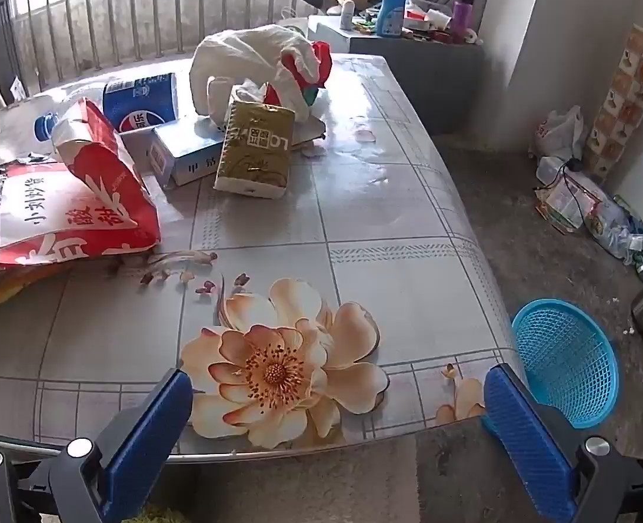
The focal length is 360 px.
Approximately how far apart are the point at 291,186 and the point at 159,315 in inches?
6.15

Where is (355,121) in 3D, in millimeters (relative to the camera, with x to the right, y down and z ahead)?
(38, -163, 396)

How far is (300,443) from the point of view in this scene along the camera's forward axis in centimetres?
17.1

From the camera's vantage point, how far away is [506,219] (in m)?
1.06

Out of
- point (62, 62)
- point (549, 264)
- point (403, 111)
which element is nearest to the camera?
point (403, 111)

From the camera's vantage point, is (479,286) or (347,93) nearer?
(479,286)

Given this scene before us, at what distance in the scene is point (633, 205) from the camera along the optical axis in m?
1.15

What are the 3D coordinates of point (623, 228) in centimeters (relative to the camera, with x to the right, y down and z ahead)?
(110.5, -13.3, 98.5)

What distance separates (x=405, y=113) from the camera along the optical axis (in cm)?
43.0

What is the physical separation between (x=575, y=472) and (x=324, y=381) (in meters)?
0.15

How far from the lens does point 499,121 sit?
125.2cm

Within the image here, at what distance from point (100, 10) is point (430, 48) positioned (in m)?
2.04

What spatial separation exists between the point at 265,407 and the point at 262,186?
0.16m

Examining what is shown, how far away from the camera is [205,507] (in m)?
0.17

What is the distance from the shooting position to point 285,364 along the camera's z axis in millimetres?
197

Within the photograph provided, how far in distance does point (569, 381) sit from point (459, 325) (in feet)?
1.89

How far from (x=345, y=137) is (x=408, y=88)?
950 millimetres

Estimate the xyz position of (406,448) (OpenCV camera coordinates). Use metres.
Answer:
(0.055, 0.123, 0.211)

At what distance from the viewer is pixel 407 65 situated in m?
1.06

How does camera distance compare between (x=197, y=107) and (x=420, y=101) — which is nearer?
(x=197, y=107)

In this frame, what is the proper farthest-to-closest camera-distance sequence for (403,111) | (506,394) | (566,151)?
(566,151)
(403,111)
(506,394)

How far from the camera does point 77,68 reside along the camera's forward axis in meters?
1.78

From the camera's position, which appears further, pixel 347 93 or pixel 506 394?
pixel 347 93
